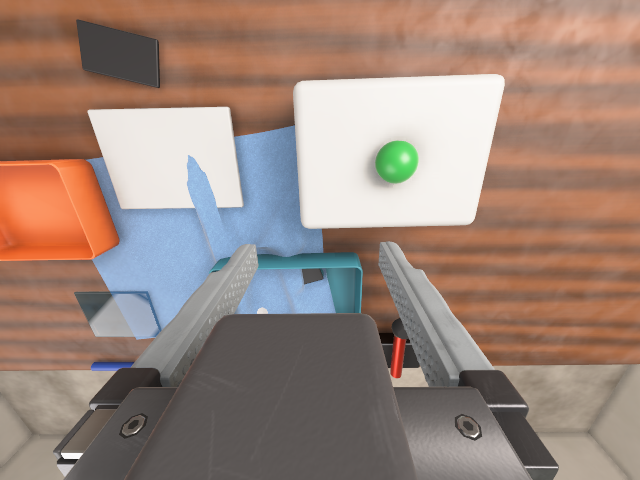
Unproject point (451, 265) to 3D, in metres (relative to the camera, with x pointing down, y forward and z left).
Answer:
(0.041, 0.407, -0.212)

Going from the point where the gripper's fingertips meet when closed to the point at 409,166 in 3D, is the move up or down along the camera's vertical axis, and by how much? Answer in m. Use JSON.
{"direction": "up", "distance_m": 0.078}

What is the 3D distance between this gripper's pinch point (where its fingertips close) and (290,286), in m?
0.252

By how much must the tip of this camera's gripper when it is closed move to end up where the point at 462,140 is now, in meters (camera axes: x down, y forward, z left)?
(-0.108, 0.082, -0.143)

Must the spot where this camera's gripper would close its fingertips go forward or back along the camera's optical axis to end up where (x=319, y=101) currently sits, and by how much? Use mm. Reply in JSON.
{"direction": "forward", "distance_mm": 70}

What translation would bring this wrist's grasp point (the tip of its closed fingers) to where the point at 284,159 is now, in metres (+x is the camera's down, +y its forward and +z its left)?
(-0.120, 0.176, 0.047)

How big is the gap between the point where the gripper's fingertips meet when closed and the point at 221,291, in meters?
0.070

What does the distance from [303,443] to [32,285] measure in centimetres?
63.7

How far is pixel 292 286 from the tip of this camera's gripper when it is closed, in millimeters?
252

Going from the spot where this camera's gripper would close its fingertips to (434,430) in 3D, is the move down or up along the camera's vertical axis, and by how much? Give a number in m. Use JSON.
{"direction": "down", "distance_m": 0.028}

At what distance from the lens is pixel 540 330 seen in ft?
1.499

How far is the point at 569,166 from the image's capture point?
0.344m

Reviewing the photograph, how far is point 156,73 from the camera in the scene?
303mm

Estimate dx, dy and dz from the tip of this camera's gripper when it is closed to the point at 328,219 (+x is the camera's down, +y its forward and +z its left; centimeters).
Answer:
(-3.3, 11.6, -1.1)

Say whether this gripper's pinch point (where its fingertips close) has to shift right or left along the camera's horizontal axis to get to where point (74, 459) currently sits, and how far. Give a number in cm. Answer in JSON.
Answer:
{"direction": "left", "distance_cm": 5.3}

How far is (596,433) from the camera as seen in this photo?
171.3 centimetres

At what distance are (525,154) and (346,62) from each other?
10.47 inches

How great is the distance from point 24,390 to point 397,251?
8.872ft

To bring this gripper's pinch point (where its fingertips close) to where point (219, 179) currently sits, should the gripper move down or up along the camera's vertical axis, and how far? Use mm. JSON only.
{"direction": "up", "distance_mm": 93}

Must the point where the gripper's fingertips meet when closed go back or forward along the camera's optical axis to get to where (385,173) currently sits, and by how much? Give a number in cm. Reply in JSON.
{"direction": "forward", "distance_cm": 7.4}
